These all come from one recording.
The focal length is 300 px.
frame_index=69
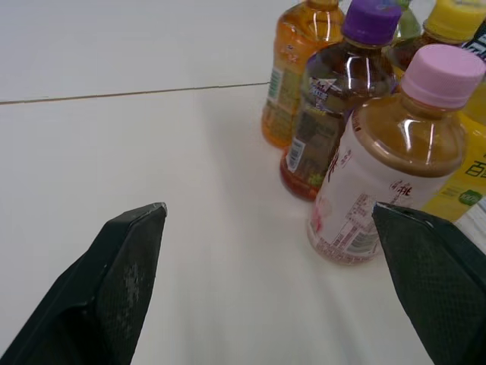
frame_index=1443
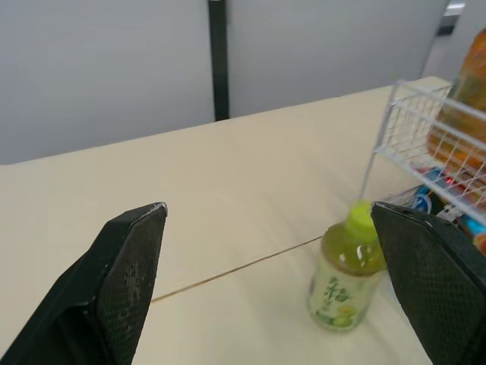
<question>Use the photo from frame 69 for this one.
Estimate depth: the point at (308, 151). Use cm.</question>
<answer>22.4 centimetres</answer>
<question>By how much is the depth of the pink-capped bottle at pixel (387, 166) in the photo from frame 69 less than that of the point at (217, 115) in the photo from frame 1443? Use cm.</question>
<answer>69.2 centimetres</answer>
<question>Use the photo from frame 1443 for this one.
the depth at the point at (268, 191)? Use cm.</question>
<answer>50.0 centimetres</answer>
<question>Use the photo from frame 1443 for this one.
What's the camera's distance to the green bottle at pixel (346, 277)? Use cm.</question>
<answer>25.1 centimetres</answer>
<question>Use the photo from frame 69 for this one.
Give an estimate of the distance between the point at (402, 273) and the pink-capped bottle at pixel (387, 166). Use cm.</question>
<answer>7.6 centimetres</answer>
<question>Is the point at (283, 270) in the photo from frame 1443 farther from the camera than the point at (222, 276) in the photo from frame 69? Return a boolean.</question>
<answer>true</answer>
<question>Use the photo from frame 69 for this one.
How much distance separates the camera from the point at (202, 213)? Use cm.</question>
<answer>25.0 centimetres</answer>
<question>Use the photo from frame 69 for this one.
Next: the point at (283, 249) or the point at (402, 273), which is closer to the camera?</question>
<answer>the point at (402, 273)</answer>
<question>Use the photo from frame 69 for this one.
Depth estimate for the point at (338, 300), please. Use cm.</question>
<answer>21.7 centimetres</answer>
